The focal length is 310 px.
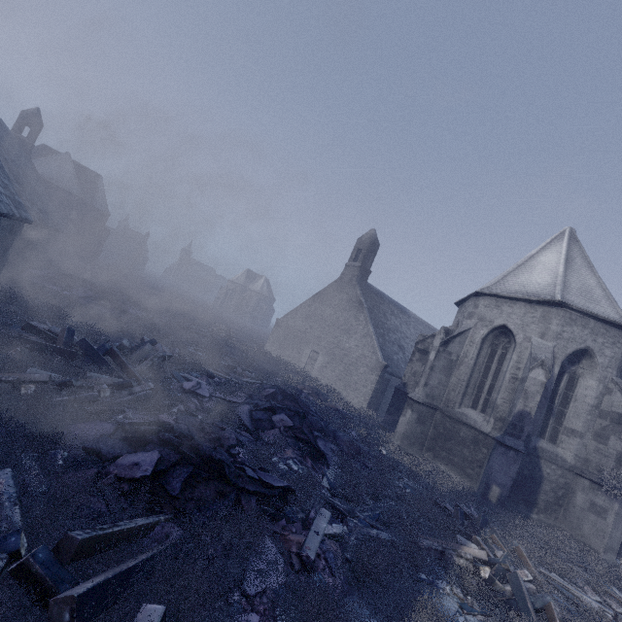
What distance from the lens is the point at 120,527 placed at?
3.14 metres

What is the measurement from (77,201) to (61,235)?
14765mm

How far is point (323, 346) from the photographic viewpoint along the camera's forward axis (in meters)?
24.4

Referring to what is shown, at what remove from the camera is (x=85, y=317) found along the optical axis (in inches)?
518

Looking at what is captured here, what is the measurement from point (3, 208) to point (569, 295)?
17.7 metres

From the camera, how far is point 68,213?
38875 millimetres

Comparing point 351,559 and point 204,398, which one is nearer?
point 351,559

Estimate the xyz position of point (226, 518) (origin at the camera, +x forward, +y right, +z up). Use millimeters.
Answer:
(4309, -1165, -2875)

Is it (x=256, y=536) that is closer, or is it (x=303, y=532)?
(x=256, y=536)

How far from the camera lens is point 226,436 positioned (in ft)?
22.6

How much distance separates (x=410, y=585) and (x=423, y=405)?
8.43 metres

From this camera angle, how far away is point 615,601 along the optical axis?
282 inches

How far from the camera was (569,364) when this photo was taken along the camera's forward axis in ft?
37.5

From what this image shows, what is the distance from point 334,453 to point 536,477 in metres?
7.63

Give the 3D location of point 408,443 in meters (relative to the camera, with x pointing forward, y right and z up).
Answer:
(12.52, 3.93, -5.34)

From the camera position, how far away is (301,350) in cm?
2606

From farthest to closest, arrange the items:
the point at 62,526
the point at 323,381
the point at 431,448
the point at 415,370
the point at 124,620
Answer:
1. the point at 323,381
2. the point at 415,370
3. the point at 431,448
4. the point at 62,526
5. the point at 124,620

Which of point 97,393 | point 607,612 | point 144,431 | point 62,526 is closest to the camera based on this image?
point 62,526

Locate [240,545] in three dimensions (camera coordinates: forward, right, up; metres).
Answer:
(3.82, -0.87, -2.88)

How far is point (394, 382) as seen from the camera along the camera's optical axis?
68.0ft

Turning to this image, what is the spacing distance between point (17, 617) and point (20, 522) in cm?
110

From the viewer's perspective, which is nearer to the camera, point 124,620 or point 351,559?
point 124,620

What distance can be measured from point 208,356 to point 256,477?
10.7m
